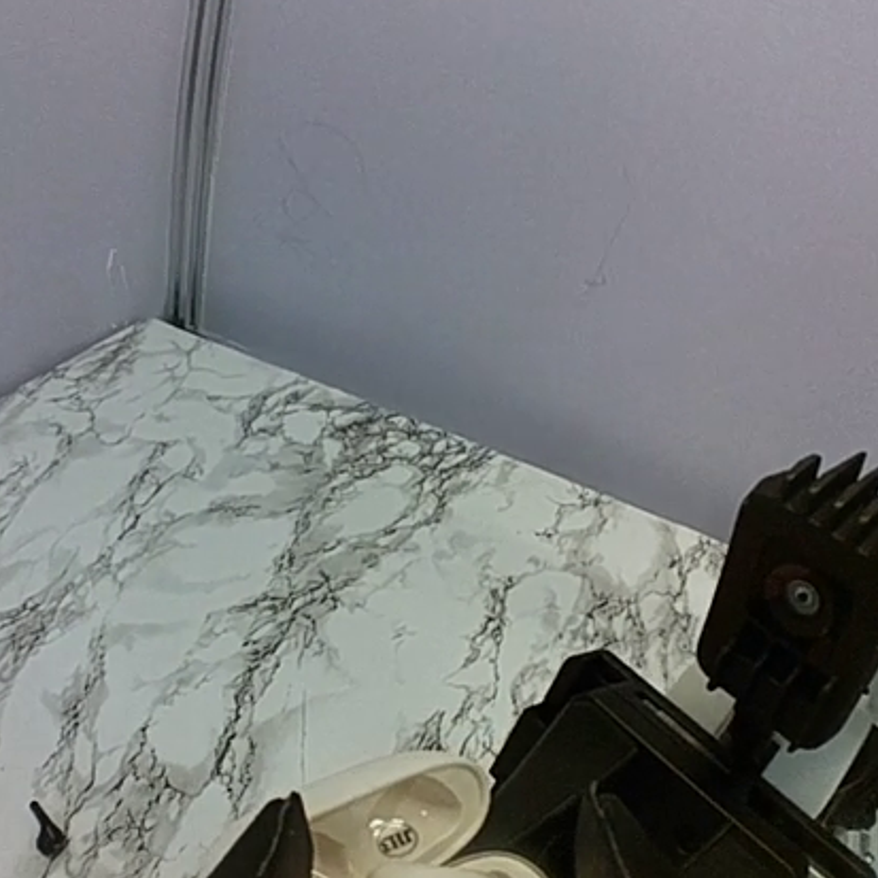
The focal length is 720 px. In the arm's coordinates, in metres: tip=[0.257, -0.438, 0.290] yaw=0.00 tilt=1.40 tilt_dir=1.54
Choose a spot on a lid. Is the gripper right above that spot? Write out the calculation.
Lid: pixel (411, 806)
Going straight down, the gripper lands at: (432, 852)
Gap right in the image ≈ -0.003 m
Gap up in the image ≈ 0.008 m
Image right, in the arm's axes = (cos(yaw), sin(yaw)) = (cos(0.00), sin(0.00)) = (1.000, 0.000)
Image up, in the arm's axes = (-sin(yaw), cos(yaw)) = (0.000, 1.000)
Move = gap right · image right + gap up · image up = -0.003 · (1.000, 0.000) + 0.008 · (0.000, 1.000) = (-0.003, 0.008) m
Goal = tip + move = (0.257, -0.438) + (-0.003, 0.008) = (0.254, -0.430) m
Distance to move = √((-0.003)² + 0.008²) = 0.009 m
Lined up (within 0.02 m)? 0.009 < 0.02, so yes
